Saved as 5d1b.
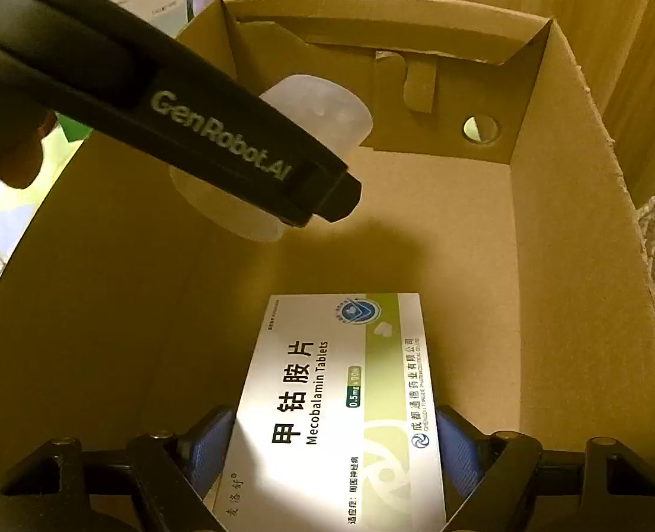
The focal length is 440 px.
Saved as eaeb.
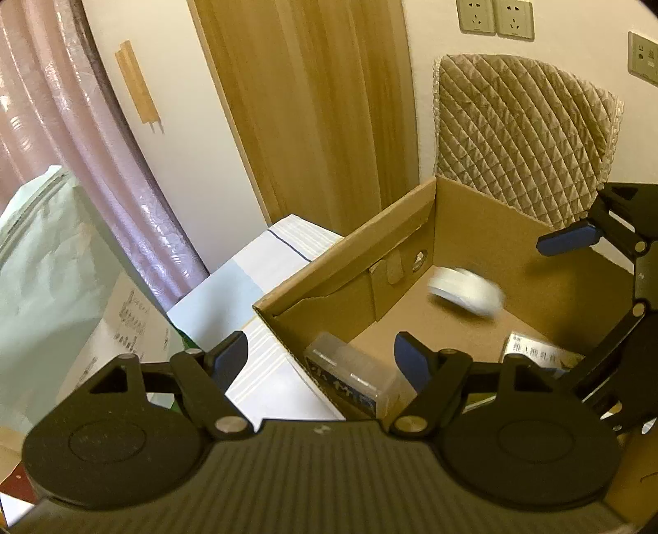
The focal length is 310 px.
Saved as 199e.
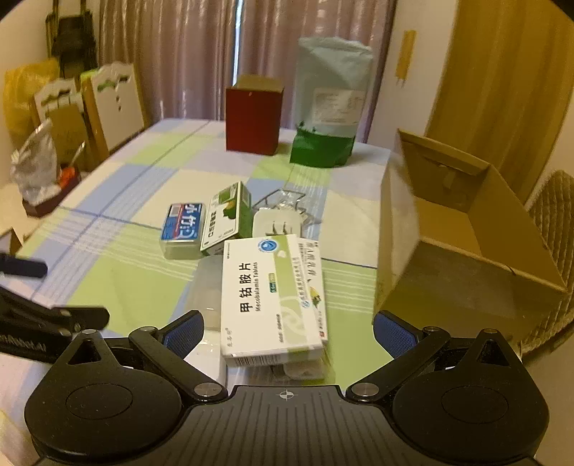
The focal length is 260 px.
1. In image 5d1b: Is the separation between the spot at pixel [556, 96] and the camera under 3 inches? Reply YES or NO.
NO
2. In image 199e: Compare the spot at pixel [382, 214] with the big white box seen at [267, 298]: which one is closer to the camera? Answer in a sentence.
The spot at pixel [382, 214] and the big white box seen at [267, 298] differ in depth, and the closer of them is the big white box seen at [267, 298].
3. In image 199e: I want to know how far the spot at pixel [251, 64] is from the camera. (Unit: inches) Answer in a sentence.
The range from the camera to the spot at pixel [251, 64] is 49.9 inches.
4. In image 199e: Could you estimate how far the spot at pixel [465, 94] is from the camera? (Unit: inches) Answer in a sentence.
The range from the camera to the spot at pixel [465, 94] is 19.4 inches.
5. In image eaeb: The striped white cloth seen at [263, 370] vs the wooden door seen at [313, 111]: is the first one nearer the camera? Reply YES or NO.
YES
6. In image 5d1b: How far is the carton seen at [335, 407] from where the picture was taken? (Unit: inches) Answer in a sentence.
The z-distance from the camera to the carton seen at [335, 407] is 5.0 inches.
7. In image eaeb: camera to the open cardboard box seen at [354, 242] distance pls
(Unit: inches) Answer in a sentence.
The z-distance from the camera to the open cardboard box seen at [354, 242] is 9.8 inches.
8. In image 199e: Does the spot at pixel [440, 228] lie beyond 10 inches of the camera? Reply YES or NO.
YES
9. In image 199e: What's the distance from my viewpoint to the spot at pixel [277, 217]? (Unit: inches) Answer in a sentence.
The distance from the camera to the spot at pixel [277, 217] is 14.3 inches.
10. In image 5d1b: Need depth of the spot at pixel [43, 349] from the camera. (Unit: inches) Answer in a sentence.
The spot at pixel [43, 349] has a depth from the camera of 5.3 inches.
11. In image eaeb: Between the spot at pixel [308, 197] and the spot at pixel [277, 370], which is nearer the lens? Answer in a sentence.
Of the spot at pixel [277, 370] and the spot at pixel [308, 197], the one in front from the camera's view is the spot at pixel [277, 370].
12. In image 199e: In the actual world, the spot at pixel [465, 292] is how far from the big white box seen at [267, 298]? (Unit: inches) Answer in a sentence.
In the real scene, the spot at pixel [465, 292] and the big white box seen at [267, 298] are separated by 7.8 inches, point to point.
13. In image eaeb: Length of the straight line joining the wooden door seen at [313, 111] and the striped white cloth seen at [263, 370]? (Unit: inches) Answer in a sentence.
Going straight from the wooden door seen at [313, 111] to the striped white cloth seen at [263, 370] covers 15.3 inches.
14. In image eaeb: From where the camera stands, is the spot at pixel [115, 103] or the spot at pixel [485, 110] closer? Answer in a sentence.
For the spot at pixel [115, 103] versus the spot at pixel [485, 110], closer to the camera is the spot at pixel [485, 110].
